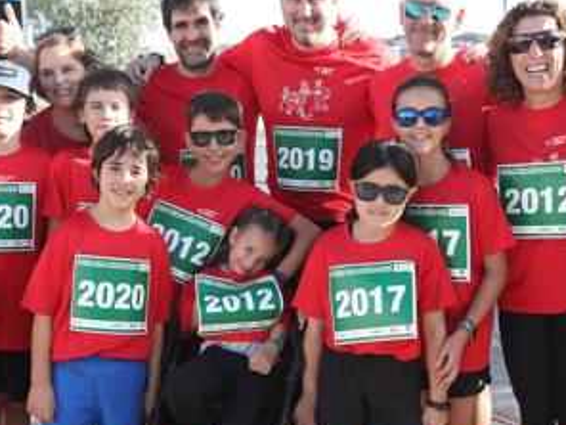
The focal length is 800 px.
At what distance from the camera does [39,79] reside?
3548mm

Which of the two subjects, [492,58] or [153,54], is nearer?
[492,58]

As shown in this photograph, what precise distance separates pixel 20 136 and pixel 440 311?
1.80 metres

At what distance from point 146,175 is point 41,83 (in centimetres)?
94

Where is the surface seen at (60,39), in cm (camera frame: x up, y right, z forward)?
(75, -97, 356)

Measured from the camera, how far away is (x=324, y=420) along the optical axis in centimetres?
275

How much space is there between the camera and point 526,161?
293cm

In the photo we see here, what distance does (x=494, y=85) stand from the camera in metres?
3.04

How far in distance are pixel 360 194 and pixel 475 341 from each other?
69cm

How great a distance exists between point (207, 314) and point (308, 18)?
1.34m

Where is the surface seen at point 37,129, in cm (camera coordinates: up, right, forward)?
(36, -106, 350)

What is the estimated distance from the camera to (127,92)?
3211 millimetres

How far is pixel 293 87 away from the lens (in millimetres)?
3531

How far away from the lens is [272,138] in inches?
142

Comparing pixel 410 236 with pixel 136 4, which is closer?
pixel 410 236

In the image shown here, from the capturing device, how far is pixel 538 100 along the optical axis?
296cm

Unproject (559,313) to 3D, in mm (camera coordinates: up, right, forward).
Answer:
(-365, 1002, 2901)

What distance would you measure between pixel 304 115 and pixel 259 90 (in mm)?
277

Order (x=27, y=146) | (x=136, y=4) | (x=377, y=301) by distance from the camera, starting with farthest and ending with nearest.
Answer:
(x=136, y=4)
(x=27, y=146)
(x=377, y=301)

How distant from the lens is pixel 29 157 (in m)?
3.18

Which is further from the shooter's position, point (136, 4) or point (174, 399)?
point (136, 4)

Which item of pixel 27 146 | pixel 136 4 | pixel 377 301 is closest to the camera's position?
pixel 377 301

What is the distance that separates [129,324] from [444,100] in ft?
4.45
